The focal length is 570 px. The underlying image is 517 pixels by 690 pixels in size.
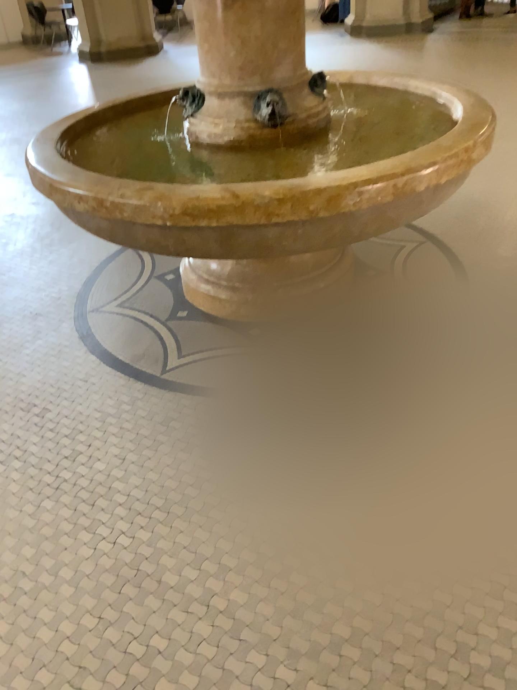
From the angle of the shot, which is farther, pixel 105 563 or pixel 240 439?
pixel 240 439

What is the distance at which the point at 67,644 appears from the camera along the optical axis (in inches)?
57.2

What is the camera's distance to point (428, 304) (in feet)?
8.68

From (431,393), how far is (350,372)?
0.32 metres

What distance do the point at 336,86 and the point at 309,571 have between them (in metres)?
2.51

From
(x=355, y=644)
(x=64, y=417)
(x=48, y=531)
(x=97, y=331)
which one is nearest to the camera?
(x=355, y=644)

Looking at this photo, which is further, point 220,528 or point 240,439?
point 240,439

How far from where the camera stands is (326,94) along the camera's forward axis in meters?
2.96

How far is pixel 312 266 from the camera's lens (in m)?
2.65

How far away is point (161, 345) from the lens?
2543mm

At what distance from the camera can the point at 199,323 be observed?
2.68 m

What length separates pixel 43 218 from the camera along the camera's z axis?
3.97m

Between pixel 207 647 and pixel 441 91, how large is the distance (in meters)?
2.51

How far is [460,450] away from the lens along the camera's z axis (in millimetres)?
1896

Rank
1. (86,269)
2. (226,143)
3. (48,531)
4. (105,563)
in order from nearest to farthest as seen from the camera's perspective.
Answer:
(105,563)
(48,531)
(226,143)
(86,269)

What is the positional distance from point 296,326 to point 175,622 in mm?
1439

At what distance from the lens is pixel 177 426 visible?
6.93 ft

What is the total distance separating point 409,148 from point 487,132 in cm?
39

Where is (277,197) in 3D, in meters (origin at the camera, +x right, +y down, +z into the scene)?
(0.05, -0.45, 1.76)

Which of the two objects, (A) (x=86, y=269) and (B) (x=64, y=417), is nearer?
(B) (x=64, y=417)

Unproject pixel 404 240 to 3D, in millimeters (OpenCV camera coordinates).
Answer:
(803, -573, 3178)

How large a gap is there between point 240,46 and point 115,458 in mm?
1611

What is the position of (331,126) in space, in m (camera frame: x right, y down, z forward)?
(0.32, -0.96, 2.54)
